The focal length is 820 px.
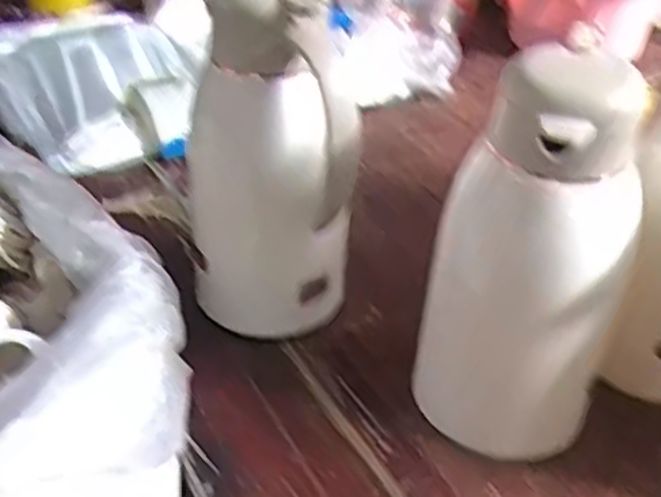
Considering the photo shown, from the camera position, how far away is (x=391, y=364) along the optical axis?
68.0cm

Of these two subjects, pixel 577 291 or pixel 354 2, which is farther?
pixel 354 2

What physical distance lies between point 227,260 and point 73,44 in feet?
1.74

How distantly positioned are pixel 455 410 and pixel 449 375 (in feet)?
0.09

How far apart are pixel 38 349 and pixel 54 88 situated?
62.2 cm

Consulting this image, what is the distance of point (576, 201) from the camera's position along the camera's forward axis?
20.68 inches

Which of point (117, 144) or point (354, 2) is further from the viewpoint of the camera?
point (354, 2)

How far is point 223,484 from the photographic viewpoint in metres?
0.57

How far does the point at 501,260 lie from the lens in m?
0.56

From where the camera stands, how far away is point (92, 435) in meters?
0.48

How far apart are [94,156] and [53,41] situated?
0.24 m

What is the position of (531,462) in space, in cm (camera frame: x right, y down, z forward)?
(15.1, 16.0, 61.5)

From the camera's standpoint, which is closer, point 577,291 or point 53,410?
point 53,410

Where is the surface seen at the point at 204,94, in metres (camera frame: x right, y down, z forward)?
(-0.096, -0.117, 0.624)

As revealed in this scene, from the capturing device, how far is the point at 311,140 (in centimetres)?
57.1

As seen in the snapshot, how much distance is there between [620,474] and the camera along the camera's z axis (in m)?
0.61

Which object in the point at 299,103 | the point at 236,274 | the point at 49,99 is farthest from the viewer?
the point at 49,99

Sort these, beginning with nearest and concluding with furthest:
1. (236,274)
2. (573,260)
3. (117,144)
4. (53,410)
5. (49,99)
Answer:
(53,410) → (573,260) → (236,274) → (117,144) → (49,99)

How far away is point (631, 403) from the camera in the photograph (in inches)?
26.33

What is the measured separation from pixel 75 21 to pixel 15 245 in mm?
544

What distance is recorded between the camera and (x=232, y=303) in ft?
2.19

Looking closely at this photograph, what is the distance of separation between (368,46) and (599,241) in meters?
0.64

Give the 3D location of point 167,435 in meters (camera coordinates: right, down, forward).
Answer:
(-0.107, 0.123, 0.534)
